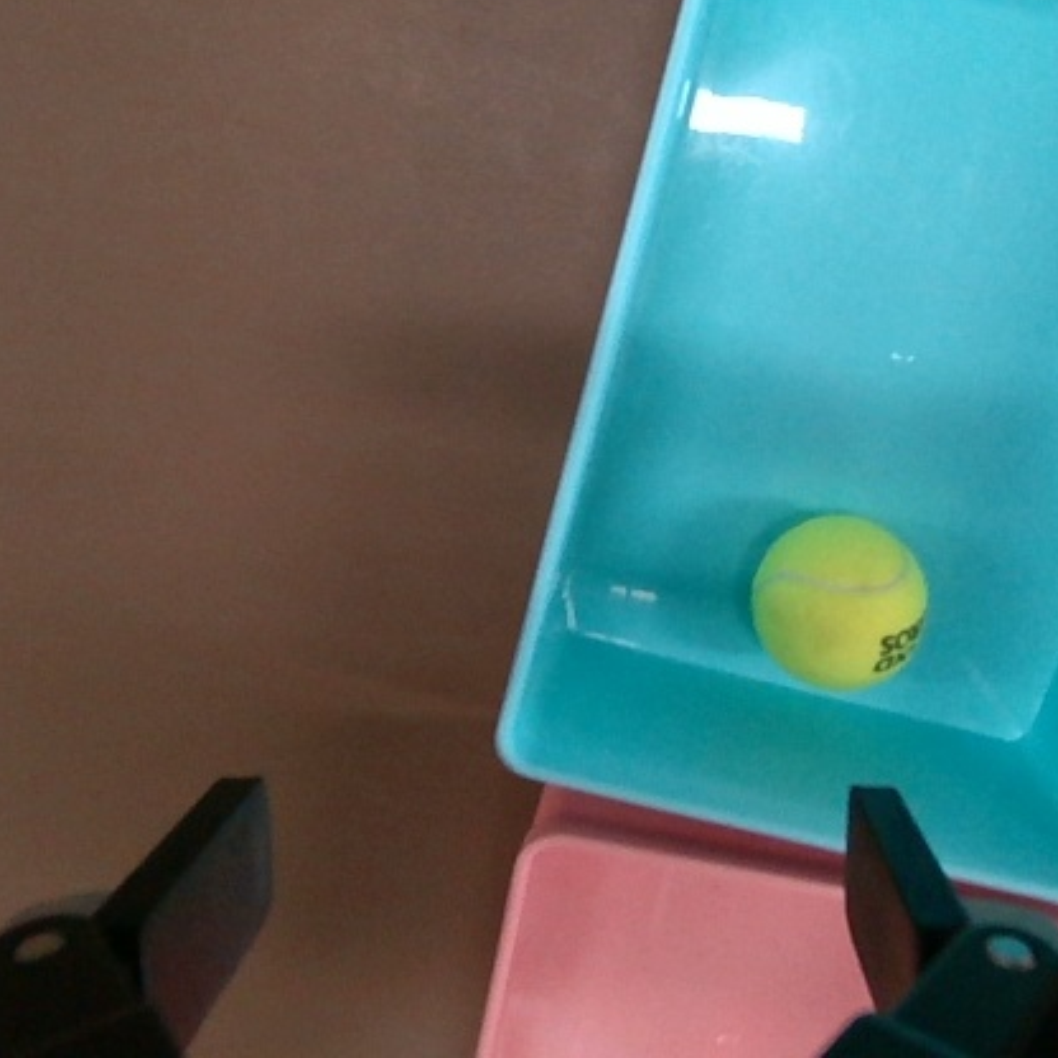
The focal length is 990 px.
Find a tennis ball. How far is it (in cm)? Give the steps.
Position in the image: (840, 601)
Endpoints: (748, 604), (927, 604)
Span in pixels = 927 − 748 = 179 px
Physical span ≈ 6.7 cm
Distance from the camera = focal length × physical span ÷ span in pixels = 990 × 6.7 ÷ 179 = 37.1 cm
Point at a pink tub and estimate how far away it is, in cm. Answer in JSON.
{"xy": [754, 960], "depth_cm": 46.2}
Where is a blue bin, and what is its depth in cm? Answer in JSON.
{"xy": [970, 245], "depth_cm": 39.0}
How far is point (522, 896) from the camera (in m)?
0.345
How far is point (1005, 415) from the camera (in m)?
0.406
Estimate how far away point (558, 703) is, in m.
0.375
